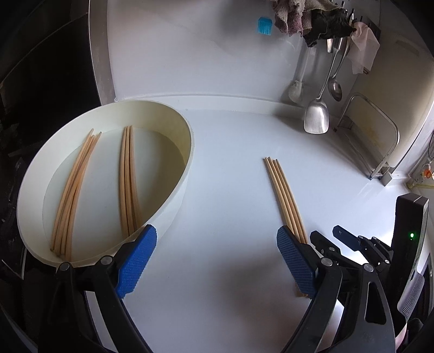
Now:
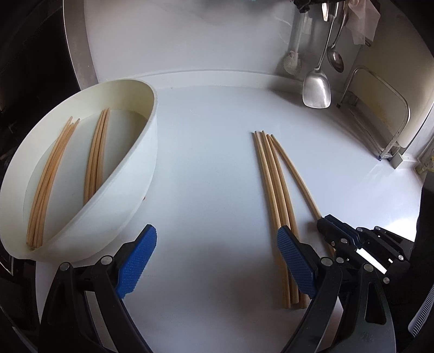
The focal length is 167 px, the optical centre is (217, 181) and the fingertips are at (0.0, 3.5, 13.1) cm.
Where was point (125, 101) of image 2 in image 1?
[148, 121]
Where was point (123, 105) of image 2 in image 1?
[146, 125]
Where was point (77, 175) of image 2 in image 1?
[108, 188]
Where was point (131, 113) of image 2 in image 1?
[155, 133]
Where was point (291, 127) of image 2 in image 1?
[293, 152]
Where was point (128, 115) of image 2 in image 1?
[152, 134]
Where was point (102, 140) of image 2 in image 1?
[130, 155]
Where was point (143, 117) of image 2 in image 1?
[167, 138]
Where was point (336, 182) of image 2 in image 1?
[330, 201]
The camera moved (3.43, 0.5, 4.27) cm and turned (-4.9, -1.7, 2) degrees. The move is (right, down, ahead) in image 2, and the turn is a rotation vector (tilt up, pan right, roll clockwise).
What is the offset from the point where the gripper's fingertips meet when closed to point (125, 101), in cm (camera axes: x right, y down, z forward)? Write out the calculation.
Match in image 1: (148, 121)
Lens distortion: too large to triangulate
Depth: about 22.7 cm
Right of the camera: about -15.5 cm
Down from the camera: about -13.3 cm
Offset = (right, down, depth) - fingertips = (-15.5, -13.3, 22.7) - (0.0, 3.5, 13.1) = (-15.5, -16.8, 9.6) cm
Is that point where the fingertips would close? no
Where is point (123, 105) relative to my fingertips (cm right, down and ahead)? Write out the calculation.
Match in image 1: (146, 125)
Lens distortion: too large to triangulate
Depth: about 23.4 cm
Right of the camera: about -16.1 cm
Down from the camera: about -13.0 cm
Offset = (right, down, depth) - fingertips = (-16.1, -13.0, 23.4) - (0.0, 3.5, 13.1) = (-16.1, -16.5, 10.3) cm
Is that point where the fingertips would close? no
